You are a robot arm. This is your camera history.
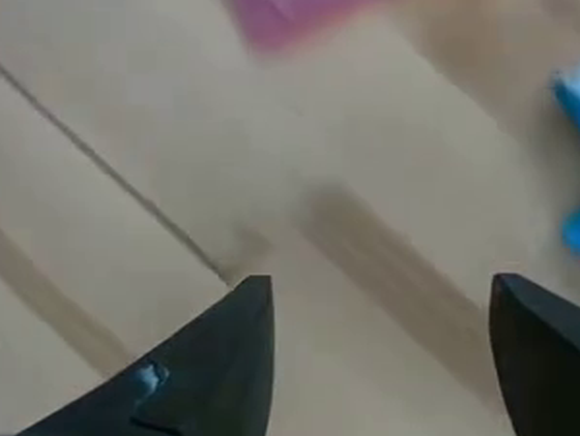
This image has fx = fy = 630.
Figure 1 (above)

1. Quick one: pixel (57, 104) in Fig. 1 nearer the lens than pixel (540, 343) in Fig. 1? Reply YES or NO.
NO
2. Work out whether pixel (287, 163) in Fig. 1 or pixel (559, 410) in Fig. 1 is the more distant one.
pixel (287, 163) in Fig. 1
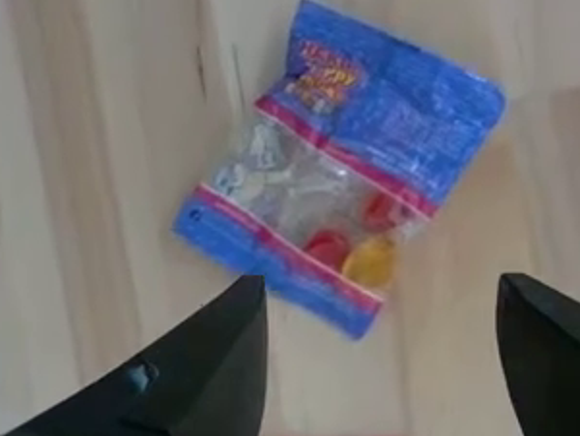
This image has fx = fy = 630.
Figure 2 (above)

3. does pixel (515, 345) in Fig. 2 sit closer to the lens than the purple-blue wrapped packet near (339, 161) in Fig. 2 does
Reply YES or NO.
YES
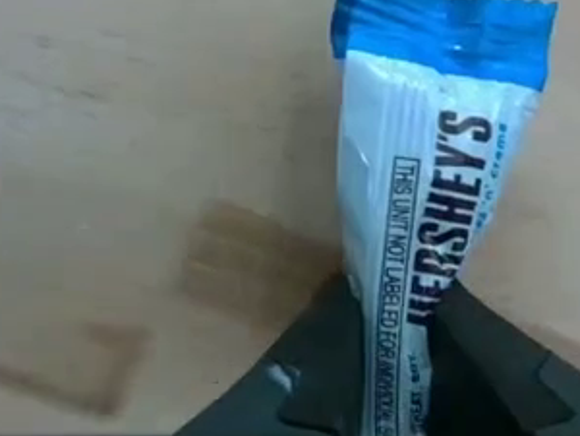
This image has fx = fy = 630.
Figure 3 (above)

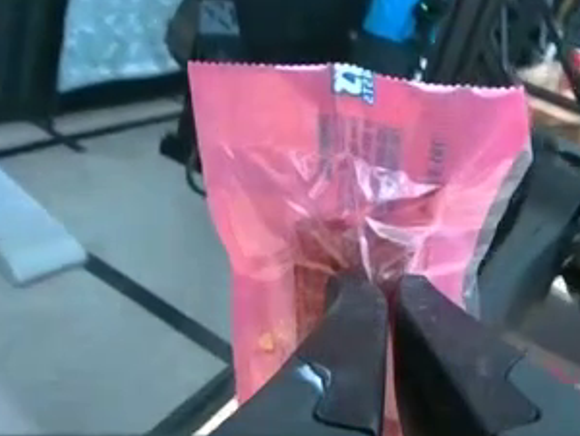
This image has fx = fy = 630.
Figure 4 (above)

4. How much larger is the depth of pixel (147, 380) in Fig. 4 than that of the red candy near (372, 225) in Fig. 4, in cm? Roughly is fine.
146 cm
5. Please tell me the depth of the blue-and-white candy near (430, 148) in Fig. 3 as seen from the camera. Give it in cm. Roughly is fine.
8 cm
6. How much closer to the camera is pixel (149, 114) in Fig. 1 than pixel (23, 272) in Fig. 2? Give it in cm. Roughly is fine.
4 cm
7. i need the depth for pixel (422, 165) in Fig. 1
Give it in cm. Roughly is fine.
18 cm
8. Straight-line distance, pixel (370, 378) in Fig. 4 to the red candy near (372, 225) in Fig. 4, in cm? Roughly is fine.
4 cm
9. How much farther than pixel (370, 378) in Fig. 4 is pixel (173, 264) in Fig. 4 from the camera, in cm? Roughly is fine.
196 cm
